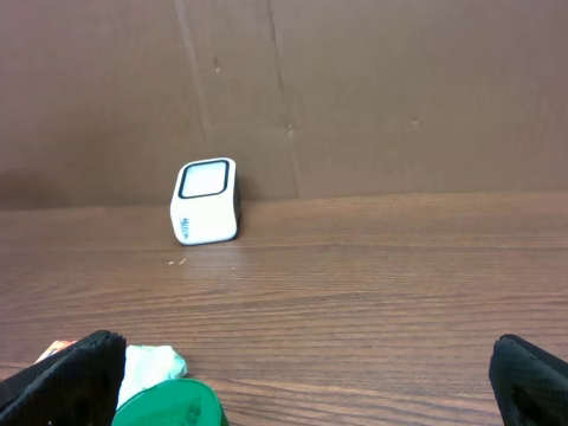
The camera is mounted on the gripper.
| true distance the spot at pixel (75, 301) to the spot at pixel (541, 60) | 66.0 cm |
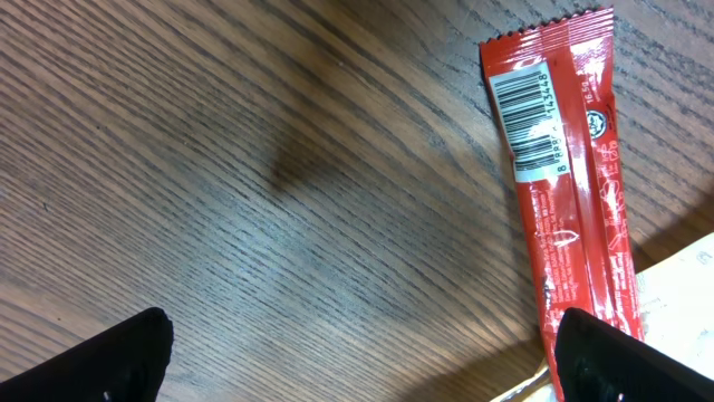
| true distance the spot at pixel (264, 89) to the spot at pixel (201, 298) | 8.9 cm |
